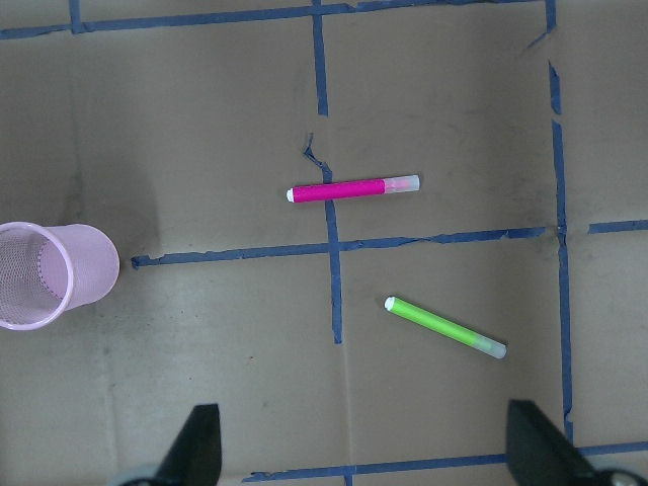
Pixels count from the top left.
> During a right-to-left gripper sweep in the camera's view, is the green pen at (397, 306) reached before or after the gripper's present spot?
before
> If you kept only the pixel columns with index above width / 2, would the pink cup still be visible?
no
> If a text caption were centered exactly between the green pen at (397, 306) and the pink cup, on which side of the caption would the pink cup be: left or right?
left
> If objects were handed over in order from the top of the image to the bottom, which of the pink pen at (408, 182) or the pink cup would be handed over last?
the pink cup
